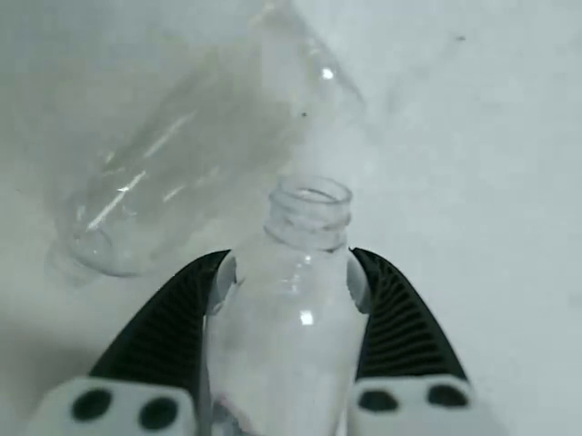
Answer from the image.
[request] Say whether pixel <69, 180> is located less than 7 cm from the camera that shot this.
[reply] nope
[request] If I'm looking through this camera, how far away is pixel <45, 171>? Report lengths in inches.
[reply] About 5.9 in.
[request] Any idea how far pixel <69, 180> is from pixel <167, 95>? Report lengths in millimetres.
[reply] approx 50 mm
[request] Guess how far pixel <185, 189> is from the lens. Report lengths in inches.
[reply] Estimated at 5.9 in.
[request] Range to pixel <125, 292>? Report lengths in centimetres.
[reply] Close to 17.2 cm.
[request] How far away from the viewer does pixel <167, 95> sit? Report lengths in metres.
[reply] Roughly 0.136 m.
